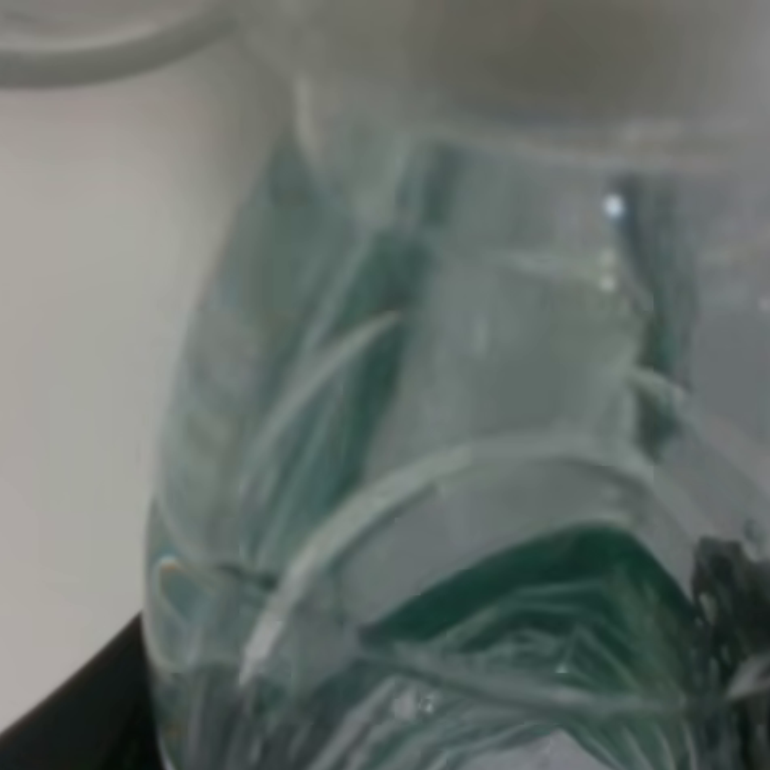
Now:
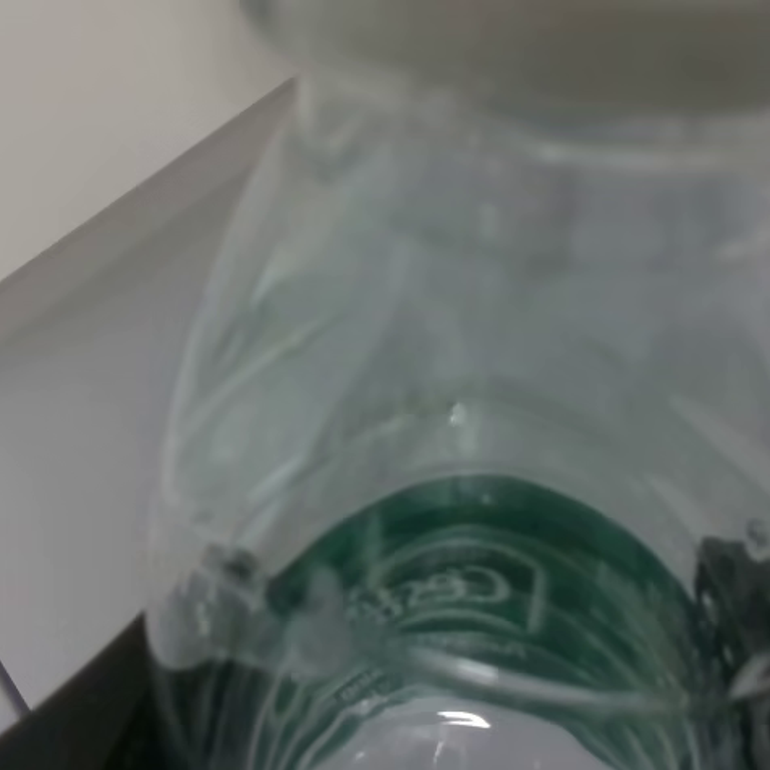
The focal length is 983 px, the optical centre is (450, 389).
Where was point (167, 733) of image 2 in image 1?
on the gripper
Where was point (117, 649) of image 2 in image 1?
on the gripper
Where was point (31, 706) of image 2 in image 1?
on the gripper
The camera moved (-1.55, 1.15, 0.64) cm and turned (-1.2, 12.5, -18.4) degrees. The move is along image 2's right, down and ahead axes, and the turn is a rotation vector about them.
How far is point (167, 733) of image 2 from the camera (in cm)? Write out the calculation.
Same point in image 1: it moves with the camera, so can't triangulate
Estimated depth ≈ 10.8 cm
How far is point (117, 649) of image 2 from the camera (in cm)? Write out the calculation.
Same point in image 1: it moves with the camera, so can't triangulate
Estimated depth ≈ 9.9 cm
